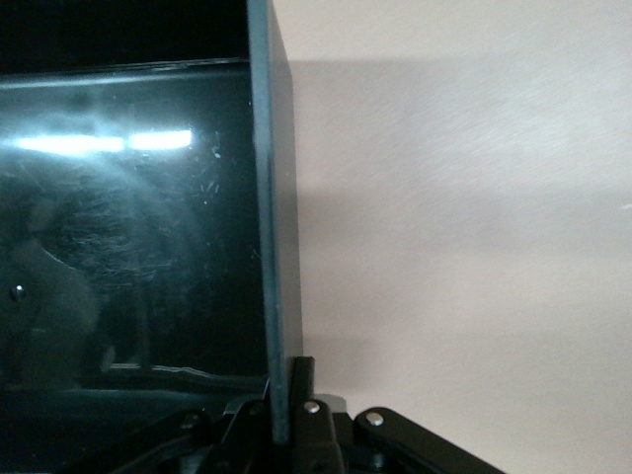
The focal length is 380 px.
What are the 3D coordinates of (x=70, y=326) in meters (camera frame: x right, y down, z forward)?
(-0.136, 0.048, 0.207)

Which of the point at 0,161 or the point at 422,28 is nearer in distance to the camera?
the point at 422,28

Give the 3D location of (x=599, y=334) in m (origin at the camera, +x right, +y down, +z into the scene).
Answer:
(0.141, 0.048, 0.189)

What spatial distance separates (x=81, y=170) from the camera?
0.191m

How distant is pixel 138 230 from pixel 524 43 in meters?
0.205

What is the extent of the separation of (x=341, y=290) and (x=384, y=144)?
0.246 feet

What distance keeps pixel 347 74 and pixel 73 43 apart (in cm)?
11.4

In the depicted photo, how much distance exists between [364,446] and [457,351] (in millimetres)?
107

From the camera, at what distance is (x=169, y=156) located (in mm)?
186

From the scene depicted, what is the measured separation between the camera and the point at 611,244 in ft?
0.597

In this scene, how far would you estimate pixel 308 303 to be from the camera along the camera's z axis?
196 millimetres

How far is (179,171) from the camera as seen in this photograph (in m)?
0.187

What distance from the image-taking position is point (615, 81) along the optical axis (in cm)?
17.1

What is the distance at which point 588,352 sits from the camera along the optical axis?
0.191 meters

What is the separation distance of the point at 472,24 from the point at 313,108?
8.1 cm

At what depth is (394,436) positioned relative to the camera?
100 mm

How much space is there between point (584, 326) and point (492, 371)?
0.050 metres

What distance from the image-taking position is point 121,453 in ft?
0.315

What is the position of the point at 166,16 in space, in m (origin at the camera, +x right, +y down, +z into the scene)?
(-0.052, -0.076, 0.129)

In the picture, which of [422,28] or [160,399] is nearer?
[422,28]
